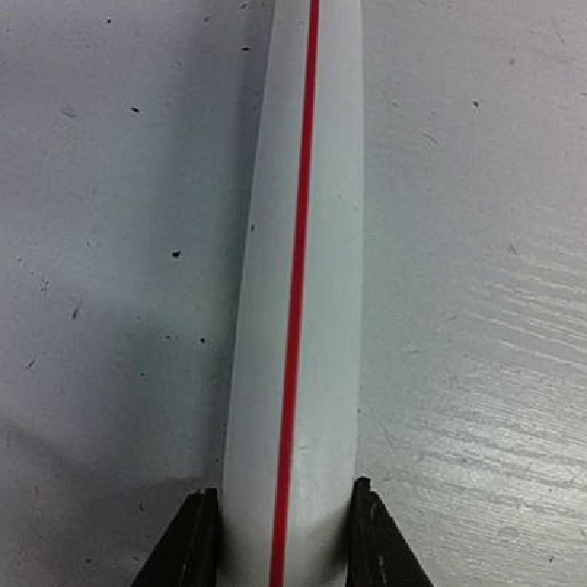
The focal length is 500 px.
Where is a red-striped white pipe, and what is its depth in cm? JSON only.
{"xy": [289, 475], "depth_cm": 9.2}
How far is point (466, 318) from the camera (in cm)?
10.9
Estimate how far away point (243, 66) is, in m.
0.142
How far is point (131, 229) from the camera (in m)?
0.125
